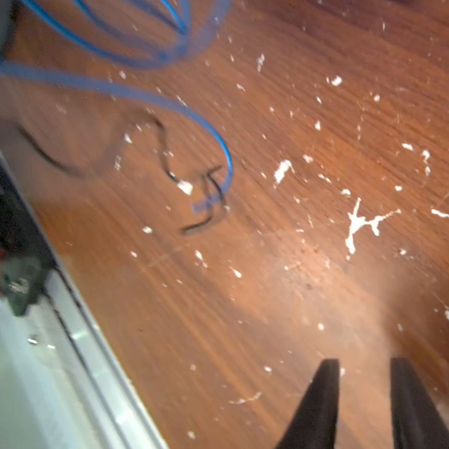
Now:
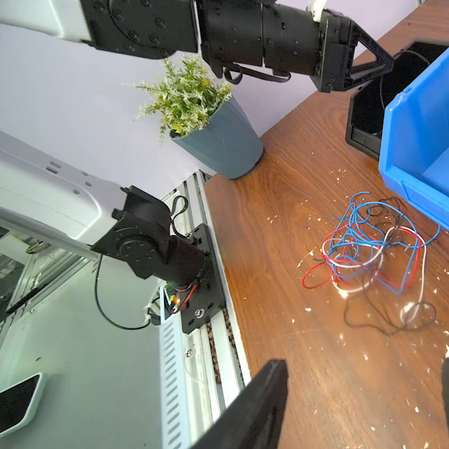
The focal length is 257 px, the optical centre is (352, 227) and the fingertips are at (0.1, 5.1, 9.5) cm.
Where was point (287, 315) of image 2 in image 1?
[124, 249]
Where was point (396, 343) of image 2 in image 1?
[274, 236]
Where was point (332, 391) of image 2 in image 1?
[213, 343]
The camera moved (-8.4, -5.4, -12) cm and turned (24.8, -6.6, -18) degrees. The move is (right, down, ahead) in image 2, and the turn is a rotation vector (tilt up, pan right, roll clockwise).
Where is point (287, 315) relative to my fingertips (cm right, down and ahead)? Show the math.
Match in image 1: (124, 249)
Lens distortion: small
With the camera's turn undone = (124, 249) rotated by (-24.8, 6.6, 18) degrees = (145, 292)
Shift in x = 145 − 287 = -142 px
Pixels from centre = 145 − 352 = -207 px
Depth = (focal length × move right − pixels from centre × move ahead) ÷ shift = (257 × (-8.4) − (-207) × (-12)) ÷ (-142) = (-2158.8 − 2484) ÷ (-142) = -4642.8 ÷ (-142) = 32.7 cm
Right of the camera ≈ -8.4 cm
Down from the camera ≈ 10.5 cm
From the fingertips = (right, down, depth) − fingertips = (-8.4, 10.5, 32.7) − (0.1, 5.1, 9.5) = (-8.5, 5.4, 23.2) cm
Is that point where the fingertips would close? no
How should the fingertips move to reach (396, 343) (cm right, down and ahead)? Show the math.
Match in image 1: (274, 236)
Lens distortion: small
With the camera's turn undone = (274, 236) rotated by (-24.8, 6.6, 18) degrees = (282, 330)
Shift in x = 282 − 396 = -114 px
Pixels from centre = 282 − 352 = -70 px
Depth = (focal length × move right − pixels from centre × move ahead) ÷ shift = (257 × (-8.4) − (-70) × (-12)) ÷ (-114) = (-2158.8 − 840) ÷ (-114) = -2998.8 ÷ (-114) = 26.3 cm
Right of the camera ≈ 4.5 cm
Down from the camera ≈ 11.1 cm
From the fingertips = (right, down, depth) − fingertips = (4.5, 11.1, 26.3) − (0.1, 5.1, 9.5) = (4.4, 6.0, 16.8) cm
Is that point where the fingertips would close? no
